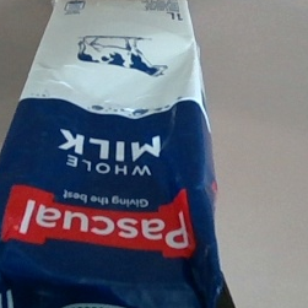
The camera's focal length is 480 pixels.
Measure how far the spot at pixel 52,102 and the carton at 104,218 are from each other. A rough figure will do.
2 inches.
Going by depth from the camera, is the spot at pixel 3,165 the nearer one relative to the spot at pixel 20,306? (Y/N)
N.
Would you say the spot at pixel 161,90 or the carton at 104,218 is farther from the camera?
The spot at pixel 161,90.
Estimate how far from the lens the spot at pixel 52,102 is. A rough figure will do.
7 inches.
